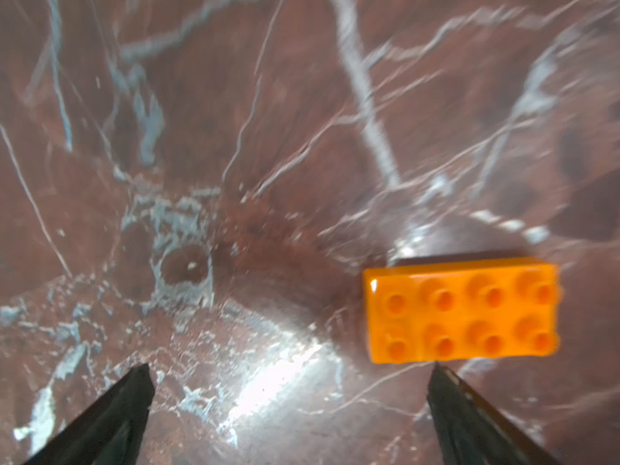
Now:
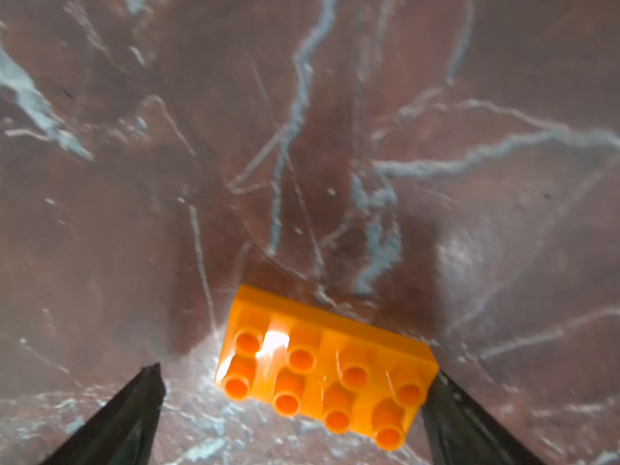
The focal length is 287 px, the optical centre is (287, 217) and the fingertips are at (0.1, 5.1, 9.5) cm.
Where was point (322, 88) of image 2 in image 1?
[67, 4]
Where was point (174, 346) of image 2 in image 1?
[18, 260]
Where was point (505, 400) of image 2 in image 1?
[294, 227]
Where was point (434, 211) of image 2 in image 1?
[176, 75]
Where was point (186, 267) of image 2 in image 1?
[9, 181]
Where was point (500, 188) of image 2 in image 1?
[213, 45]
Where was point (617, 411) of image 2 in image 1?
[381, 209]
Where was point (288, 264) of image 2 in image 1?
[85, 154]
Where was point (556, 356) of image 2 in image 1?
[311, 173]
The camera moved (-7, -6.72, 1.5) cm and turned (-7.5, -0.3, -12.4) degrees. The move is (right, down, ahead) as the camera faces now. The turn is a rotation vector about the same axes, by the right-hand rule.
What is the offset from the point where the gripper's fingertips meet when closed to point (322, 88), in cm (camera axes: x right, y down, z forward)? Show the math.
In image 1: (67, 4)
Lens distortion: small
Without the rotation = (67, 4) rotated by (7.5, 0.3, 12.4) degrees = (103, -110)
Disparity in x = 103 − 322 = -219 px
Pixels from centre = 103 − 287 = -184 px
Depth = (focal length × move right − pixels from centre × move ahead) / disparity = (287 × (-7) − (-184) × 1.5) / (-219) = (-2009 − (-276)) / (-219) = -1733 / (-219) = 7.9 cm
Right of the camera ≈ 1.0 cm
Down from the camera ≈ -3.3 cm
From the fingertips = (right, down, depth) − fingertips = (1.0, -3.3, 7.9) − (0.1, 5.1, 9.5) = (0.9, -8.4, -1.6) cm
Between the fingers? no
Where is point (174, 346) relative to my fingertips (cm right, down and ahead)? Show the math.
In image 1: (18, 260)
Lens distortion: small
Without the rotation = (18, 260) rotated by (7.5, 0.3, 12.4) degrees = (21, 164)
Disparity in y = 164 − 346 = -182 px
Pixels from centre = 164 − 217 = -53 px
Depth = (focal length × move down − pixels from centre × move ahead) / disparity = (287 × (-6.72) − (-53) × 1.5) / (-182) = (-1928.64 − (-79.5)) / (-182) = -1849.14 / (-182) = 10.2 cm
Right of the camera ≈ -4.0 cm
Down from the camera ≈ 4.3 cm
From the fingertips = (right, down, depth) − fingertips = (-4.0, 4.3, 10.2) − (0.1, 5.1, 9.5) = (-4.1, -0.8, 0.7) cm
Between the fingers? maybe
